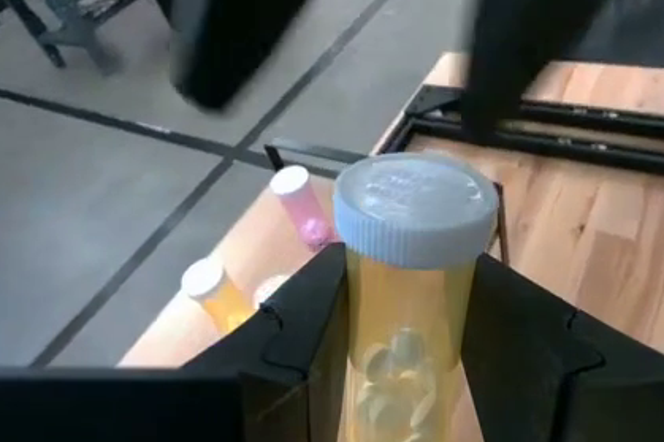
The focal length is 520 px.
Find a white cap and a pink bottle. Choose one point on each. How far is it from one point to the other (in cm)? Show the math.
White cap: at (414, 200), depth ~ 8.8 cm
Pink bottle: at (290, 189), depth ~ 34.1 cm
Difference across the image ~ 5.7 cm
Depth difference = 34.1 - 8.8 = 25.3 cm
Distance = sqrt(difference across the image**2 + depth difference**2) = sqrt(5.7**2 + 25.3**2) = 25.9 cm
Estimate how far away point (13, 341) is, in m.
1.79
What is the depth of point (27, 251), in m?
2.14
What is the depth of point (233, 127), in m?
2.42
